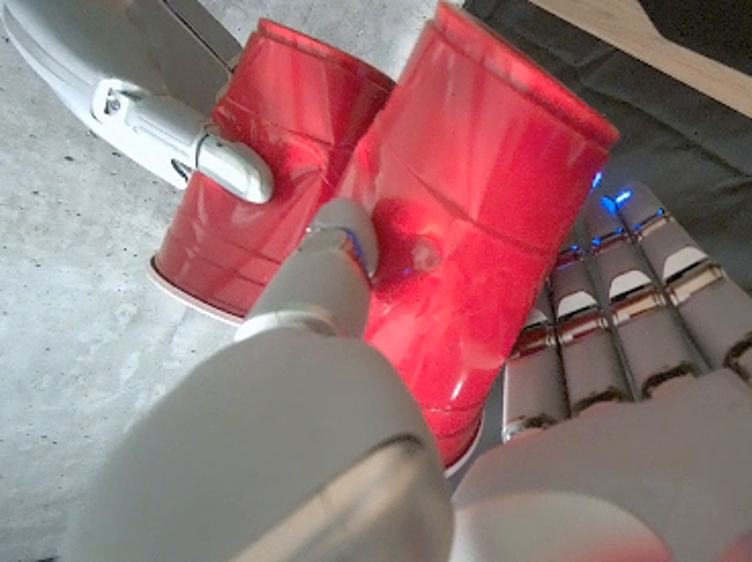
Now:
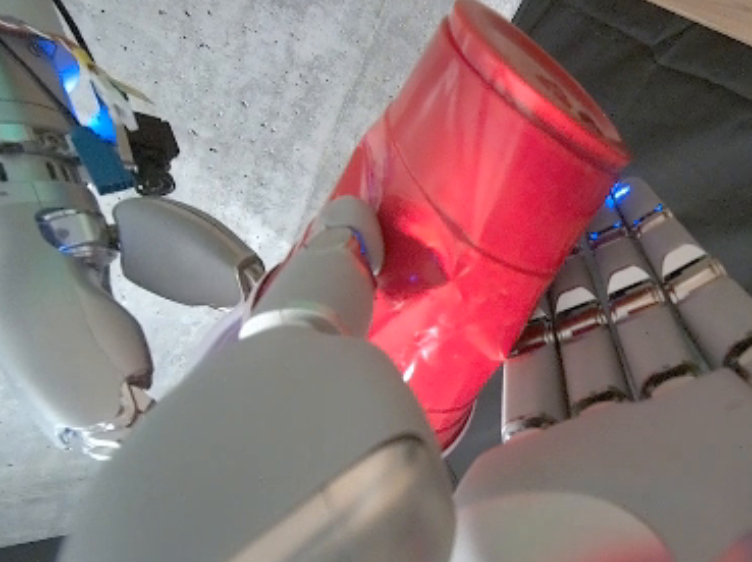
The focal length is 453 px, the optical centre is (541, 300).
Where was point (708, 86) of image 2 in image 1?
[629, 109]
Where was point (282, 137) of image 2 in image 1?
hidden
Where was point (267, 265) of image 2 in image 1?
hidden
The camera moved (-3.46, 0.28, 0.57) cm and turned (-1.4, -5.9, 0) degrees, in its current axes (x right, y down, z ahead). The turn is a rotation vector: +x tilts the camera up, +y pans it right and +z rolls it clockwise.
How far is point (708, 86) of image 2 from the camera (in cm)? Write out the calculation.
Same point in image 1: (629, 109)
Lens distortion: small, but non-square pixels can throw off triangulation
Estimated depth ~ 59.1 cm
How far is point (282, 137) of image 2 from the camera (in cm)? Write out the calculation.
Same point in image 1: hidden, so can't triangulate
Estimated depth ~ 71.4 cm
